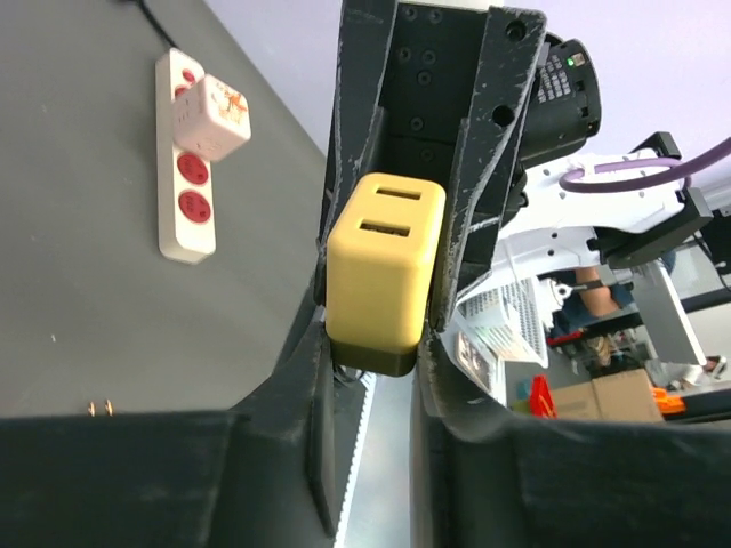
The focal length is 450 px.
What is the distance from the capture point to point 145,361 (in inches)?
15.17

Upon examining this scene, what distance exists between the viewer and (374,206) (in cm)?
11.4

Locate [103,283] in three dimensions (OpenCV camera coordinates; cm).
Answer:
(-22.9, 0.8, 37.8)

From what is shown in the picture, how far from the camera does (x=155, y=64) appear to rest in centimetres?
50.9

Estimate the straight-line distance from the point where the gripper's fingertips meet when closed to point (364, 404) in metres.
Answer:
0.493

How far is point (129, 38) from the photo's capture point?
491 mm

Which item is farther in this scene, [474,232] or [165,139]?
[165,139]

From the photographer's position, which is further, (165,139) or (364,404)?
(364,404)

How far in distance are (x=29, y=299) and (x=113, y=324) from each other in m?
0.063

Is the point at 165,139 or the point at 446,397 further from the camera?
the point at 165,139

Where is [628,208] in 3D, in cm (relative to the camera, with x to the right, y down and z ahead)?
(22.3, -5.7, 38.3)

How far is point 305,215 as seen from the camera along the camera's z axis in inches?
25.92

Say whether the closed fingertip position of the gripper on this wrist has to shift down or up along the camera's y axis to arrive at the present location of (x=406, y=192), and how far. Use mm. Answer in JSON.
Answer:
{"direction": "up", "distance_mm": 41}

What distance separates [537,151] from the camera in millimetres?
255

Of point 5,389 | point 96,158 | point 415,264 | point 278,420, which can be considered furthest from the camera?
point 96,158

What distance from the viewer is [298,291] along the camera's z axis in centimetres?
58.8

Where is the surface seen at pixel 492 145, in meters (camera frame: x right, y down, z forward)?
(0.042, -0.044, 0.153)

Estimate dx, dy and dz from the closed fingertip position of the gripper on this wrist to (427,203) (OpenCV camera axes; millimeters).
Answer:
(14, -37, -34)

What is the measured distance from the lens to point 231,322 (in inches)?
18.83

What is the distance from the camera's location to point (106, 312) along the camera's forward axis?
1.218 ft

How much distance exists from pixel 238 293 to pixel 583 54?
0.396 metres

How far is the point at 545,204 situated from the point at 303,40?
521mm

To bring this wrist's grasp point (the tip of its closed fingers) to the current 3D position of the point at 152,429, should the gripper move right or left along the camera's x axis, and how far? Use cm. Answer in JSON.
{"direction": "left", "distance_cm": 2.1}

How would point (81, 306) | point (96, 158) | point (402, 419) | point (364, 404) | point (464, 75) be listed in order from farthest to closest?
point (402, 419) > point (364, 404) > point (96, 158) > point (81, 306) > point (464, 75)

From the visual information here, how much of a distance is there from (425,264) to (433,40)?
115 mm

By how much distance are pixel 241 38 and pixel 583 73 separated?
0.622m

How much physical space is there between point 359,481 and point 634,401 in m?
4.151
